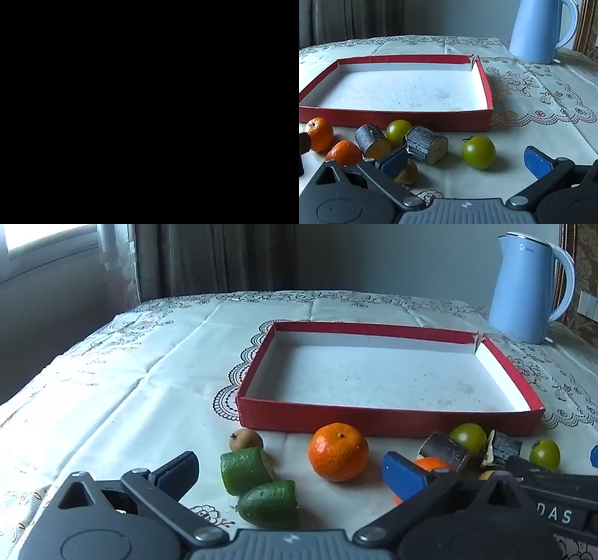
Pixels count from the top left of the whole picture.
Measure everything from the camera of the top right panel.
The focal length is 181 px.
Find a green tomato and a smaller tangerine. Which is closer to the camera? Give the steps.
Green tomato: at (478, 152), depth ≈ 17.3 cm
Smaller tangerine: at (344, 153), depth ≈ 13.4 cm
Compare the depths: 13.4 < 17.3
Closer to the camera: smaller tangerine
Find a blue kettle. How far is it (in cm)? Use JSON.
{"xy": [540, 26], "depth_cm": 45.3}
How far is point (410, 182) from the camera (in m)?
0.152
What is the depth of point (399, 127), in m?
0.184
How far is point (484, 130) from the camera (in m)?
0.233
